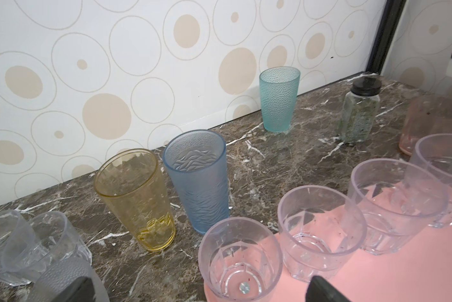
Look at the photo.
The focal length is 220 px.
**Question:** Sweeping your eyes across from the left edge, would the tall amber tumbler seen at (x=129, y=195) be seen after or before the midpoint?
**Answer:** Before.

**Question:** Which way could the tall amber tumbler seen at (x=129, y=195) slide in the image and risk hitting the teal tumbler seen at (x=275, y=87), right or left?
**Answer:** Right.

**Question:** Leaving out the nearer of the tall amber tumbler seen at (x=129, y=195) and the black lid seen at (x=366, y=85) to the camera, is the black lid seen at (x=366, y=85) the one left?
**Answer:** Yes.

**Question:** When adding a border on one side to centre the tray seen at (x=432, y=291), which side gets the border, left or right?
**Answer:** Right.

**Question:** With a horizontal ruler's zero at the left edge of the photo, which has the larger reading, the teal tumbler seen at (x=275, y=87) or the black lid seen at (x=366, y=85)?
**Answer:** The black lid.

